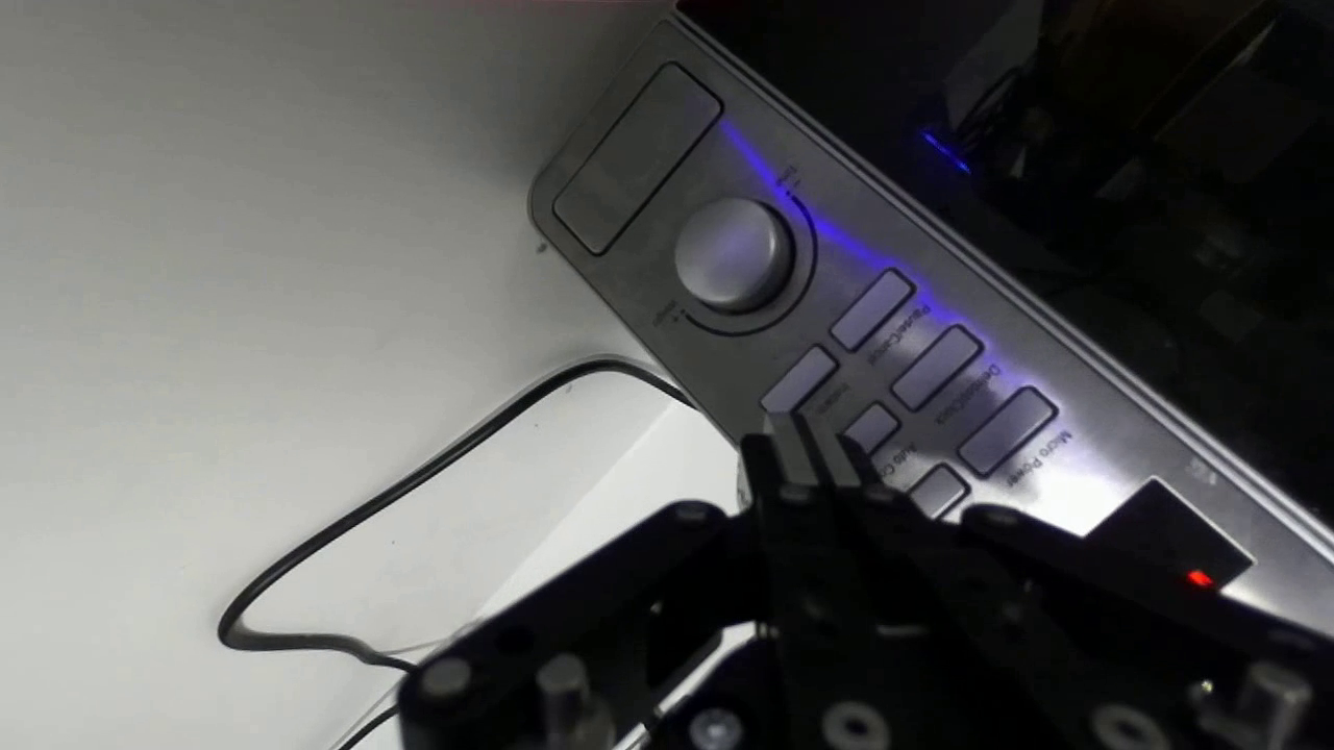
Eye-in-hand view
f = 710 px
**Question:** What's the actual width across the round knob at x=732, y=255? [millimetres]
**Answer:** about 34 mm

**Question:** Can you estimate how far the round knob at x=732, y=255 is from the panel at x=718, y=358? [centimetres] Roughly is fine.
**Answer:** about 3 cm

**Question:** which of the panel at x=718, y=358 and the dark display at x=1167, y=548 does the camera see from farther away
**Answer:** the panel

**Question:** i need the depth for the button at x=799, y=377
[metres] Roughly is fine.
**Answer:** about 0.19 m

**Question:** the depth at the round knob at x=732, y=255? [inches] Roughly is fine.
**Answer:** about 8 in

